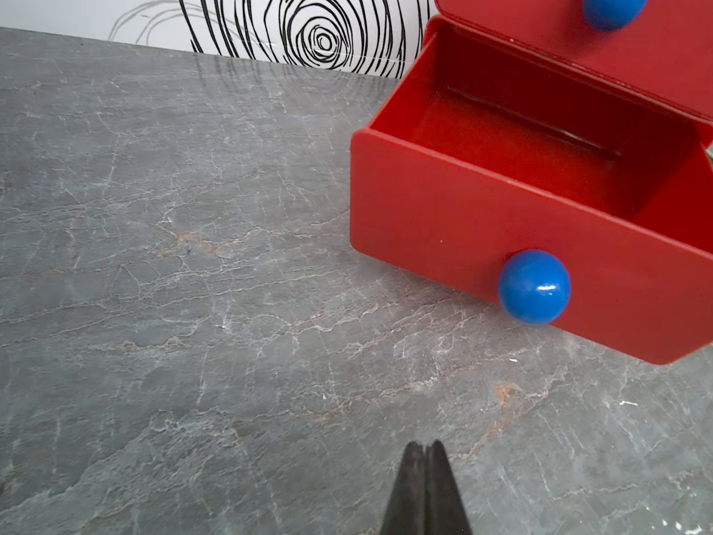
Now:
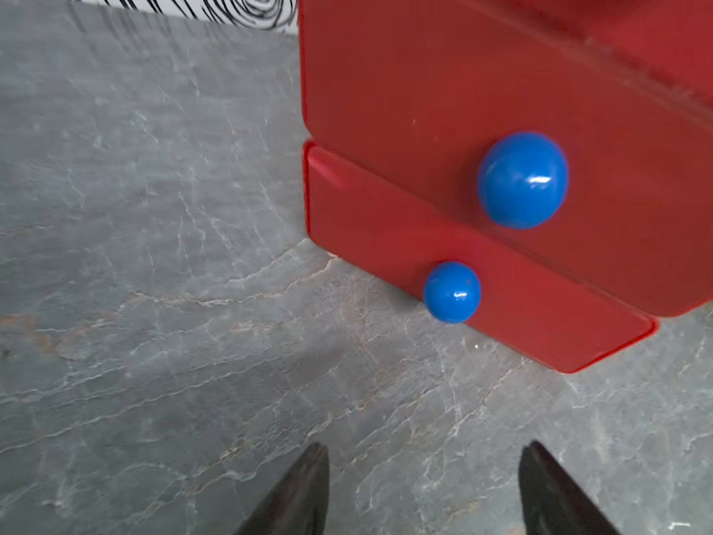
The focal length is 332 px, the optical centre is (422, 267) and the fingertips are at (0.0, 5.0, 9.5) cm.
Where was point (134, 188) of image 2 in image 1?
[250, 168]
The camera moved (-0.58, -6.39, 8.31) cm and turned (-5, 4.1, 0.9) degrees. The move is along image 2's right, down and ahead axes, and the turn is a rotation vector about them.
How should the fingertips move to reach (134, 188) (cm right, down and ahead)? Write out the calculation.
Same point in image 1: (250, 168)
Lens distortion: small
With the camera's turn undone = (250, 168) rotated by (5, -4.1, -0.9) degrees = (211, 134)
Parallax in x = 211 - 134 = 77 px
Pixels from centre = 211 - 422 = -211 px
Depth = (focal length * move right - pixels from centre * move ahead) / parallax = (332 * (-0.58) - (-211) * 8.31) / 77 = (-192.56 - (-1753.41)) / 77 = 1560.85 / 77 = 20.3 cm
Right of the camera ~ -17.6 cm
Down from the camera ~ -4.5 cm
From the fingertips = (right, down, depth) - fingertips = (-17.6, -4.5, 20.3) - (0.0, 5.0, 9.5) = (-17.6, -9.5, 10.8) cm
Would the fingertips close on that exact spot? no
